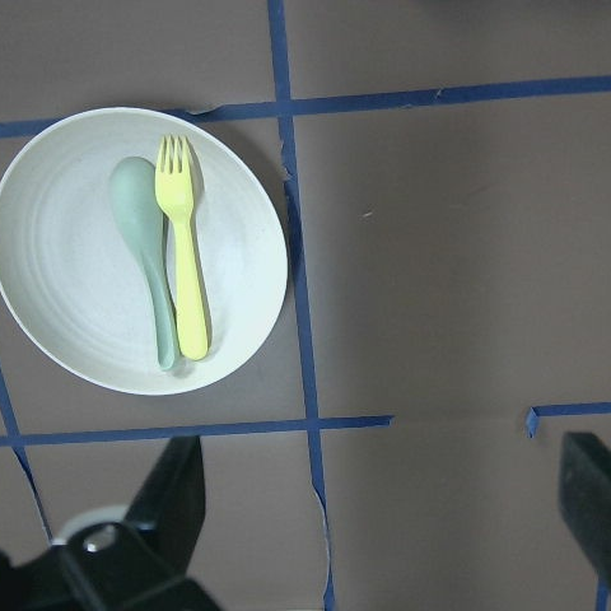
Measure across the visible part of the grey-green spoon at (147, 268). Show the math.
True size ≈ 14.9 cm
Edge pixels: (127, 157), (166, 369)
Apparent size = √((166 − 127)² + (369 − 157)²) = 216 px
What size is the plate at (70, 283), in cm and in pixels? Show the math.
True size ≈ 19.7 cm
Edge pixels: (0, 183), (275, 320)
Apparent size = √((275 − 0)² + (320 − 183)²) = 307 px
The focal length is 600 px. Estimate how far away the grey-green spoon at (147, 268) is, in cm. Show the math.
Depth = focal length × true size ÷ apparent size = 600 × 14.9 ÷ 216 = 41.4 cm
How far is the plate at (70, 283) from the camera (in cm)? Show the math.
Depth = focal length × true size ÷ apparent size = 600 × 19.7 ÷ 307 = 38.5 cm
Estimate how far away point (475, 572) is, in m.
0.514
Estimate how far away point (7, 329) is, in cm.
44.4
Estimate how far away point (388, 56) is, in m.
0.375
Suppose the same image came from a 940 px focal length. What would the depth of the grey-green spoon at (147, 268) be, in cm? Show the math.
Depth = focal length × true size ÷ apparent size = 940 × 14.9 ÷ 216 = 64.8 cm
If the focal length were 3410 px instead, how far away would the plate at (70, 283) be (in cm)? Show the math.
Depth = focal length × true size ÷ apparent size = 3410 × 19.7 ÷ 307 = 218.8 cm
